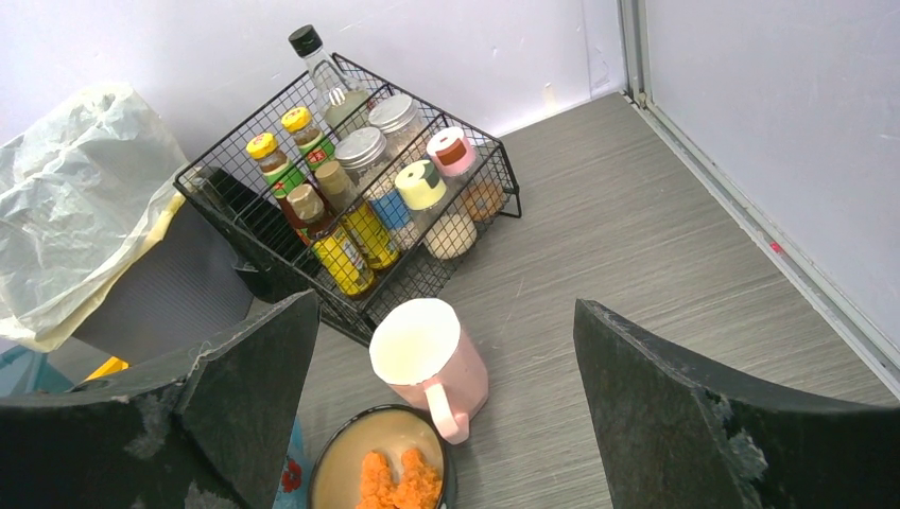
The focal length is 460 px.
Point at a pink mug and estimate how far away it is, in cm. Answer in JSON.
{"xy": [422, 354], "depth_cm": 37.0}
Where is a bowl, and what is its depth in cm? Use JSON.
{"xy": [392, 428], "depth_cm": 41.3}
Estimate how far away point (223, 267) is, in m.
0.638
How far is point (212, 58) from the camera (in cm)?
65.0
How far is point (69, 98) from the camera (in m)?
0.600
